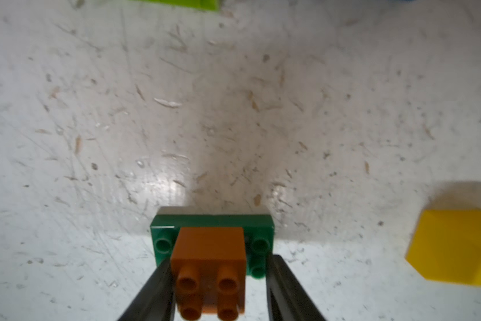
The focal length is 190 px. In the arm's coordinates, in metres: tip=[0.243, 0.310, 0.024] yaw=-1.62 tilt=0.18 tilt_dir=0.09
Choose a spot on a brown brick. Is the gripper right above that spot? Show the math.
Brown brick: at (208, 250)
Where the gripper would land: (219, 269)
Gap right in the picture ≈ -0.005 m
Gap up in the picture ≈ 0.018 m
Picture right, in the arm's axes = (cos(yaw), sin(yaw)) = (cos(-1.62), sin(-1.62)) = (-0.049, -0.999)
Picture up, in the arm's axes = (-sin(yaw), cos(yaw)) = (0.999, -0.049)
Move = gap right × picture right + gap up × picture up = -0.005 × (-0.049, -0.999) + 0.018 × (0.999, -0.049) = (0.018, 0.004) m
New position = tip + move = (0.243, 0.310) + (0.018, 0.004) = (0.261, 0.314) m
Length of the move = √(0.018² + 0.004²) = 0.018 m
Lined up (within 0.02 m)? 0.018 < 0.02, so yes
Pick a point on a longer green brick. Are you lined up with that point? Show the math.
Longer green brick: at (211, 222)
Where the gripper would land: (219, 269)
Gap right in the picture ≈ -0.005 m
Gap up in the picture ≈ 0.018 m
Picture right, in the arm's axes = (cos(yaw), sin(yaw)) = (cos(-1.62), sin(-1.62)) = (-0.049, -0.999)
Picture up, in the arm's axes = (-sin(yaw), cos(yaw)) = (0.999, -0.049)
Move = gap right × picture right + gap up × picture up = -0.005 × (-0.049, -0.999) + 0.018 × (0.999, -0.049) = (0.018, 0.004) m
New position = tip + move = (0.243, 0.310) + (0.018, 0.004) = (0.261, 0.314) m
Length of the move = √(0.018² + 0.004²) = 0.018 m
Lined up (within 0.02 m)? 0.018 < 0.02, so yes
